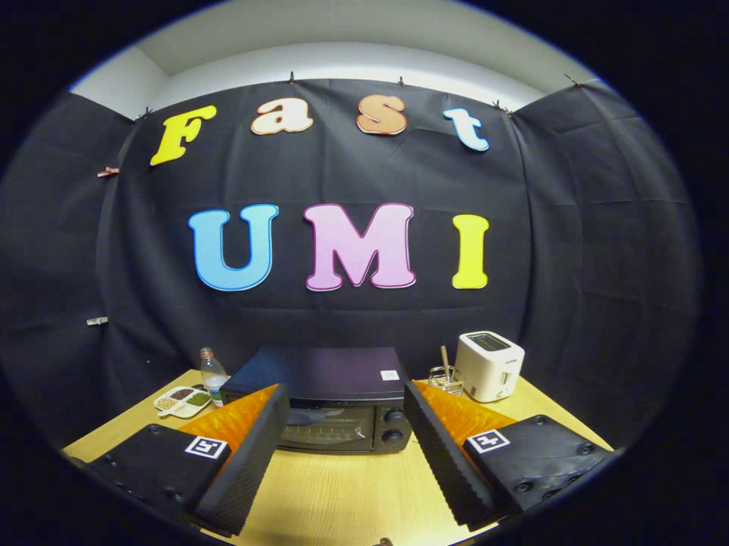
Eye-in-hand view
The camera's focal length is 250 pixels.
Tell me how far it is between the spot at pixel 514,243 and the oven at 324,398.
942mm
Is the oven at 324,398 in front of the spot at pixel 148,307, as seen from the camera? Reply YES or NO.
YES
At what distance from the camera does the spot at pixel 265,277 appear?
761mm
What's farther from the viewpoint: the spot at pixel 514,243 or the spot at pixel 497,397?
the spot at pixel 514,243
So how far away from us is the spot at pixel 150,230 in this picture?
683mm
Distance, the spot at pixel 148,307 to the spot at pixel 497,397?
1279mm
